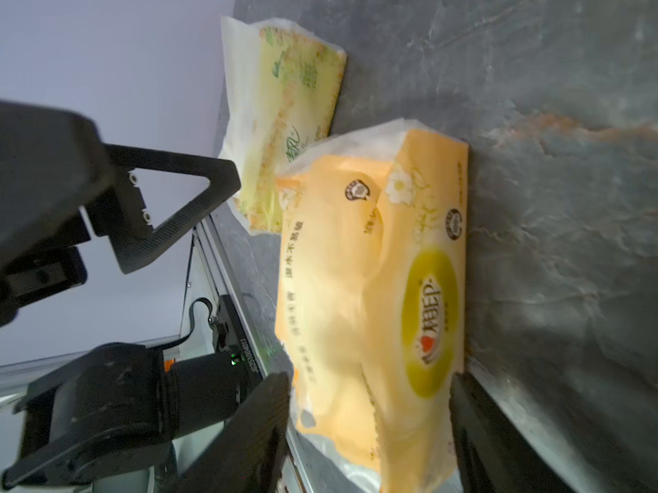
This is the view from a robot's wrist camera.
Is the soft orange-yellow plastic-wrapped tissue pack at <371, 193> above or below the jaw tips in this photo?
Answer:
The soft orange-yellow plastic-wrapped tissue pack at <371, 193> appears above the jaw tips in the photo.
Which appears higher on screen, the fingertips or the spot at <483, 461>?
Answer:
The fingertips are higher in the picture.
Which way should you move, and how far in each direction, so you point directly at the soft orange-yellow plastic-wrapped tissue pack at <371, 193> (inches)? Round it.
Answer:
That's 0 in to the right and 2 in up.
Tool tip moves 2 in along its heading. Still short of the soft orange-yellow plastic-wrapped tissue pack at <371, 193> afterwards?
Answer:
no
